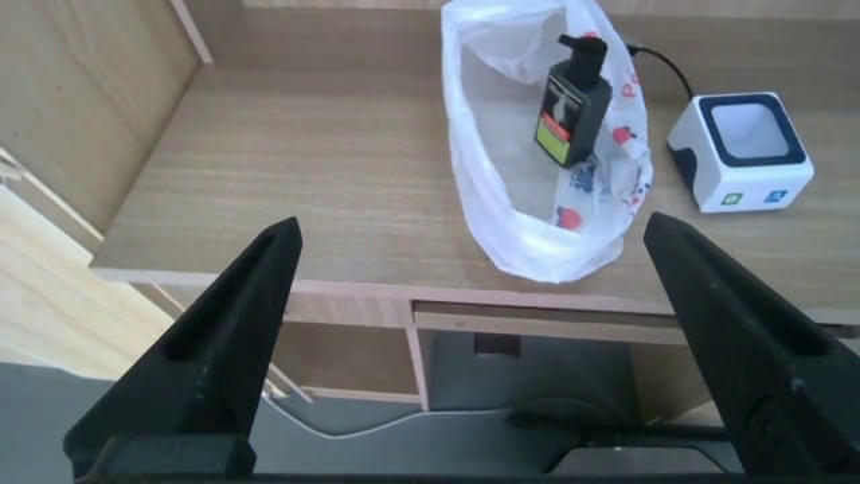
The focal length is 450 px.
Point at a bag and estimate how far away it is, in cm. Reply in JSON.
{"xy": [530, 239], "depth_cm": 34.1}
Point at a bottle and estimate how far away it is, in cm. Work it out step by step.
Pixel: (578, 94)
Endpoints: (560, 164), (592, 38)
Size in pixels = sqrt((592 - 560)^2 + (164 - 38)^2) = 130 px
Physical size: about 12.8 cm
Depth = focal length * physical size / size in pixels = 450 * 12.8 / 130 = 44.3 cm
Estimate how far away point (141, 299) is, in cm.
54.9
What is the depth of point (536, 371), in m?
1.058
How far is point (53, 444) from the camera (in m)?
1.041
